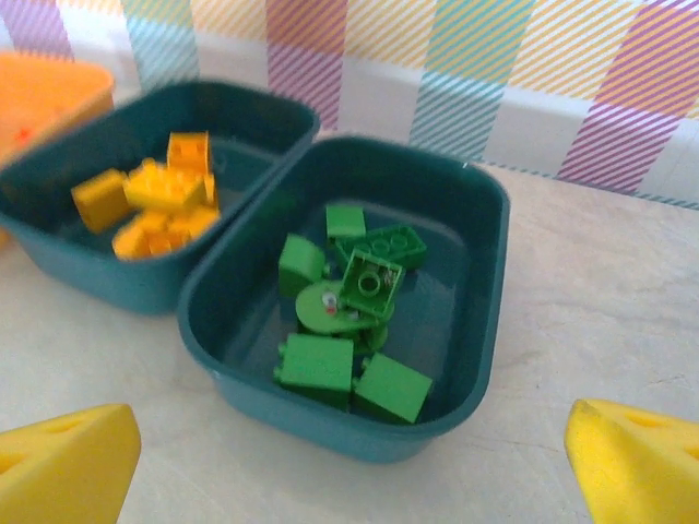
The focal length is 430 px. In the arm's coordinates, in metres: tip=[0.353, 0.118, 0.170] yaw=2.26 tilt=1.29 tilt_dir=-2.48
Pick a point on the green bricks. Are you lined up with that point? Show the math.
Green bricks: pixel (350, 317)
Where the gripper would land if lowered straight down: below the image
Error right in the image ≈ 0.011 m
Error up in the image ≈ 0.128 m
Image right, in the arm's axes = (cos(yaw), sin(yaw)) = (cos(2.26), sin(2.26)) = (-0.636, 0.772)
Image up, in the arm's axes = (-sin(yaw), cos(yaw)) = (-0.772, -0.636)
Move = error right · image right + error up · image up = 0.011 · (-0.636, 0.772) + 0.128 · (-0.772, -0.636) = (-0.106, -0.073) m
New position = tip + move = (0.353, 0.118) + (-0.106, -0.073) = (0.247, 0.045) m
Length of the move = √((-0.106)² + (-0.073)²) = 0.129 m
Lined up (within 0.02 m)? 0.129 ≥ 0.02, so no
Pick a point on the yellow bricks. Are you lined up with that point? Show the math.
Yellow bricks: pixel (154, 197)
Where the gripper would land if lowered straight down: below the image
Error right in the image ≈ -0.130 m
Error up in the image ≈ 0.212 m
Image right, in the arm's axes = (cos(yaw), sin(yaw)) = (cos(2.26), sin(2.26)) = (-0.636, 0.772)
Image up, in the arm's axes = (-sin(yaw), cos(yaw)) = (-0.772, -0.636)
Move = error right · image right + error up · image up = -0.130 · (-0.636, 0.772) + 0.212 · (-0.772, -0.636) = (-0.081, -0.235) m
New position = tip + move = (0.353, 0.118) + (-0.081, -0.235) = (0.272, -0.117) m
Length of the move = √((-0.081)² + (-0.235)²) = 0.249 m
Lined up (within 0.02 m)? 0.249 ≥ 0.02, so no
